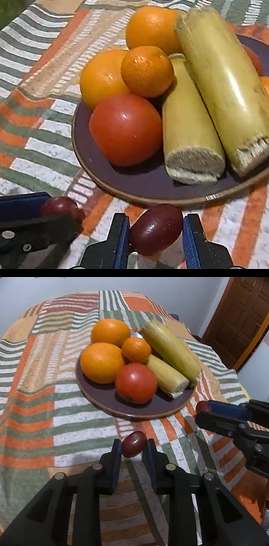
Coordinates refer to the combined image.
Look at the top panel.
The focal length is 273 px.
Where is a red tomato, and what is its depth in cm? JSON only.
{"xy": [126, 130], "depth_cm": 16.8}
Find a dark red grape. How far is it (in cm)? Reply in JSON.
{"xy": [62, 205], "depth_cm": 16.2}
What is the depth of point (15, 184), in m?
0.206
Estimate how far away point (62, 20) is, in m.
0.376
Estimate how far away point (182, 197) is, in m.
0.159
